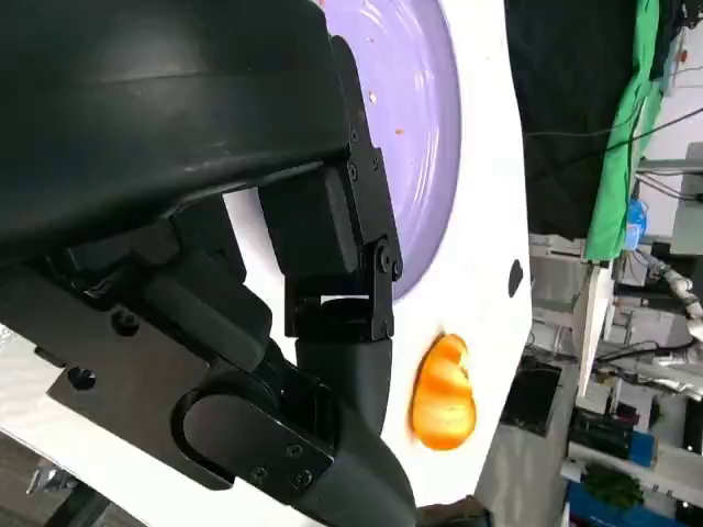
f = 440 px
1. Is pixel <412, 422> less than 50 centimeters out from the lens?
yes
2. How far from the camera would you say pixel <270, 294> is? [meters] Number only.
0.226
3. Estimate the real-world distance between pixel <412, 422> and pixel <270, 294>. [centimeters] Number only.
25.5
